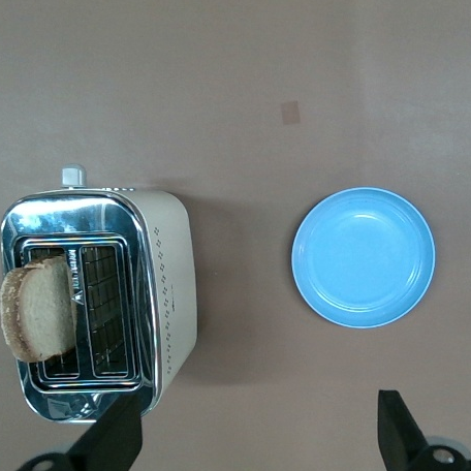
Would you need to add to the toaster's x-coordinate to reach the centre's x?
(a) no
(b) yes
(b) yes
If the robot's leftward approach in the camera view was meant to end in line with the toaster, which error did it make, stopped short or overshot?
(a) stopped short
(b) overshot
(a) stopped short
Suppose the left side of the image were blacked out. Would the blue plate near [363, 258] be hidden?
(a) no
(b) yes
(a) no
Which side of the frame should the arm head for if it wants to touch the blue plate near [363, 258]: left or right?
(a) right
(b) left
(a) right
